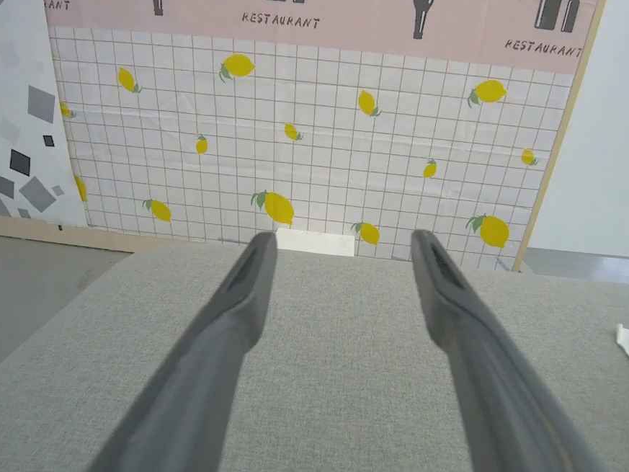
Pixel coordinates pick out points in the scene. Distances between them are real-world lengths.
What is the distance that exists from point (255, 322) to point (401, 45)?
841mm

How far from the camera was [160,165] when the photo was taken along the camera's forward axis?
961mm

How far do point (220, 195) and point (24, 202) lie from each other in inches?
24.49

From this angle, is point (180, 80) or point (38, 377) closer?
point (38, 377)

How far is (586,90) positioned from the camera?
91.5 centimetres

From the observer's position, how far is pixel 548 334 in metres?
0.332

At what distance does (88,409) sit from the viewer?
25.3 centimetres

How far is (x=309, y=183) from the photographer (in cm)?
93.7

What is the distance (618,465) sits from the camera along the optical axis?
0.713 feet

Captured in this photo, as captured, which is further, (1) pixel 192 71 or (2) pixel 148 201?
(2) pixel 148 201

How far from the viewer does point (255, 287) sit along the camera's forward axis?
0.285ft

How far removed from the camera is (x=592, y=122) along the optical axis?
95.1cm

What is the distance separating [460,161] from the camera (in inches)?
34.07

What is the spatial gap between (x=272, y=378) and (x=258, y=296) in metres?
0.212

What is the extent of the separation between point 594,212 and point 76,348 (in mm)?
1352

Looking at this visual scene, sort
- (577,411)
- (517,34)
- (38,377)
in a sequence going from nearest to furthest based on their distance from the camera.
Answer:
(577,411), (38,377), (517,34)

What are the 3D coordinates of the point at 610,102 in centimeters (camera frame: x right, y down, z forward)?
(84.4, -37.9, 92.1)

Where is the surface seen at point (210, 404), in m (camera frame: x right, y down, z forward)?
(-0.019, 0.031, 0.066)

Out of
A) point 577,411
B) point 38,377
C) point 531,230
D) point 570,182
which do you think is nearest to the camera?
point 577,411

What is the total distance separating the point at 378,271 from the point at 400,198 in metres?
0.538

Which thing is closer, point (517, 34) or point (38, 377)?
point (38, 377)

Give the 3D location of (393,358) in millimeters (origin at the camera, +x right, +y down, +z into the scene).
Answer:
(66, 102, 295)

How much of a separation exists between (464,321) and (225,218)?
38.77 inches
